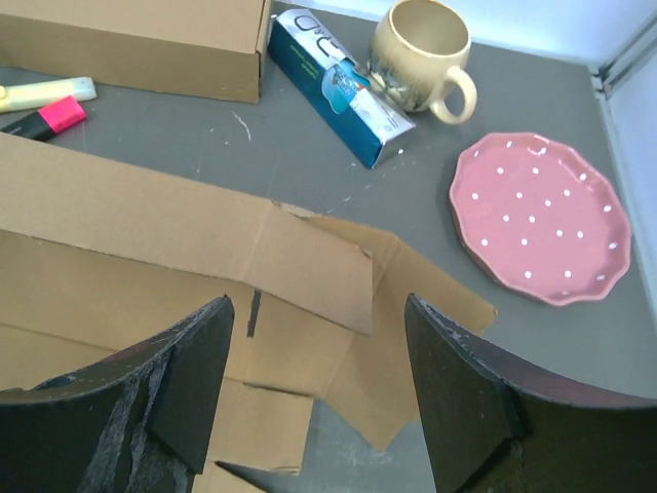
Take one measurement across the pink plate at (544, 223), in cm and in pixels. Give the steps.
Actual span ≈ 19.3 cm
Edges: (464, 151), (613, 284)
Span in the image = √((613 − 464)² + (284 − 151)²) = 200 px
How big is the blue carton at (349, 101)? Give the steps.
Actual span ≈ 19.2 cm
Edges: (274, 19), (396, 152)
Span in the image = √((396 − 274)² + (152 − 19)²) = 180 px
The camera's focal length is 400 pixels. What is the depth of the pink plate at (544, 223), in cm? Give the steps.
Distance = focal length × actual span / span in the image = 400 × 19.3 / 200 = 38.6 cm
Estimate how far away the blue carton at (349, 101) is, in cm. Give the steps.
Distance = focal length × actual span / span in the image = 400 × 19.2 / 180 = 42.7 cm
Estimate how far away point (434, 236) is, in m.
0.398
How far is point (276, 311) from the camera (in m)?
0.266
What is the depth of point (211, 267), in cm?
16.9
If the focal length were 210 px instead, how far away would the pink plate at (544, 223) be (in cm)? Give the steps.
Distance = focal length × actual span / span in the image = 210 × 19.3 / 200 = 20.3 cm
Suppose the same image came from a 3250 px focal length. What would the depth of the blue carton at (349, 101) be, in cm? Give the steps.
Distance = focal length × actual span / span in the image = 3250 × 19.2 / 180 = 346.7 cm
